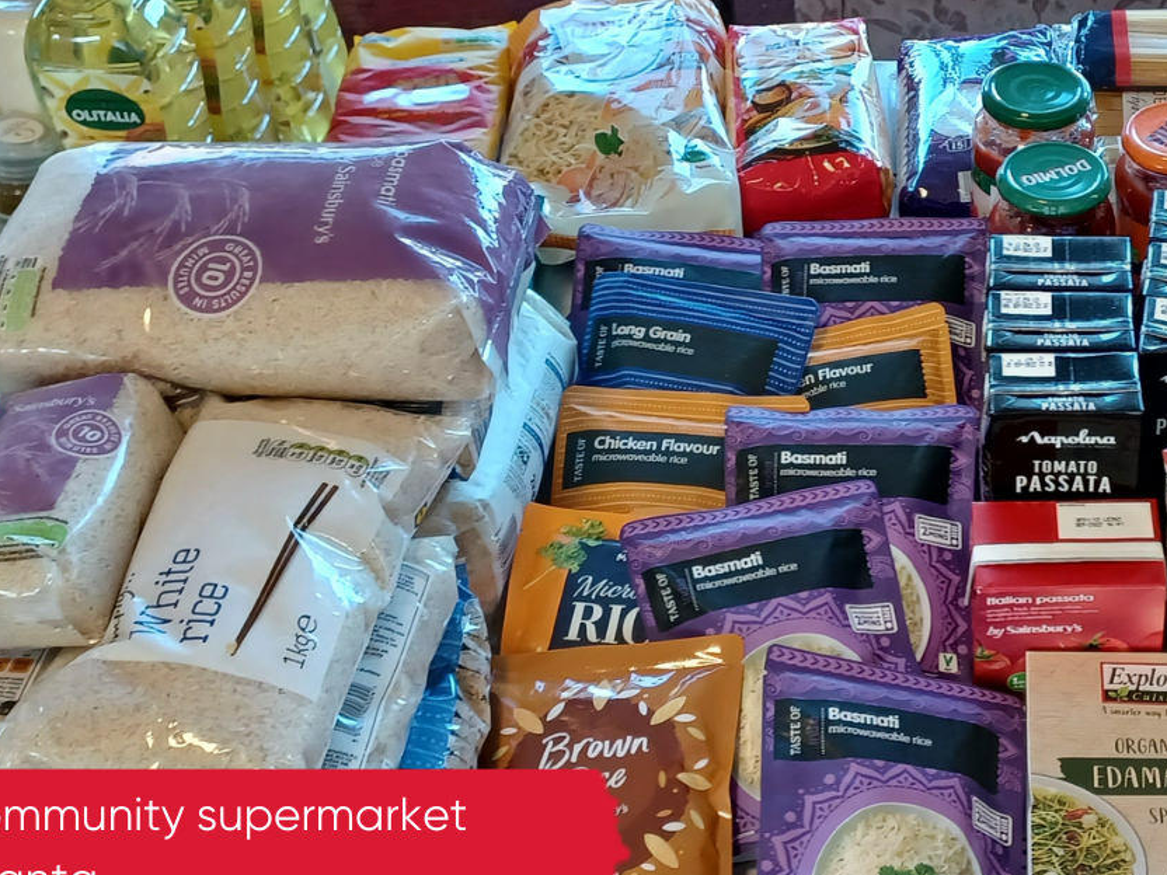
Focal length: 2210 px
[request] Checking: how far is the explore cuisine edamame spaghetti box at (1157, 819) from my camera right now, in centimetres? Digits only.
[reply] 110.4
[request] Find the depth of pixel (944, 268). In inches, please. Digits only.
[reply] 57.6
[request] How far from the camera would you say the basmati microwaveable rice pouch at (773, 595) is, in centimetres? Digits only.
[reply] 124.1
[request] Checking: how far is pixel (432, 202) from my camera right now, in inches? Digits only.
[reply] 48.7
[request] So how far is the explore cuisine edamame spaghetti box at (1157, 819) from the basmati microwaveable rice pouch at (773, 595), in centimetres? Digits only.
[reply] 25.3
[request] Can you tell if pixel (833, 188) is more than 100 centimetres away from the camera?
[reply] Yes
